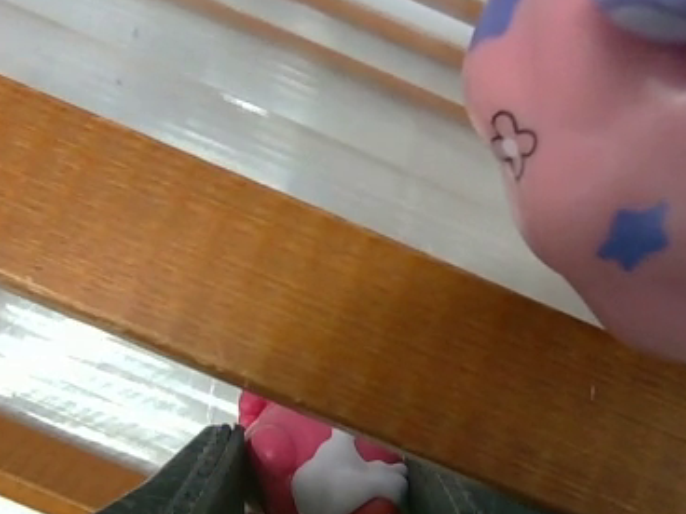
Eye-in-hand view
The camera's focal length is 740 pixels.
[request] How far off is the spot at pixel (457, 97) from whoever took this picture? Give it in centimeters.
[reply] 24.5 centimeters
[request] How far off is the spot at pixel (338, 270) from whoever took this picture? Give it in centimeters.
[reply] 7.7 centimeters
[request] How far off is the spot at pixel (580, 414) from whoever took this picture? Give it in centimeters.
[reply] 7.7 centimeters
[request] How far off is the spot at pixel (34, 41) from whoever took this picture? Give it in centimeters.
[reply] 23.1 centimeters
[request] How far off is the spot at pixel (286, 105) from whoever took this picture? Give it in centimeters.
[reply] 23.7 centimeters
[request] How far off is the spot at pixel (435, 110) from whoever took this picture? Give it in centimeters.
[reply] 24.3 centimeters
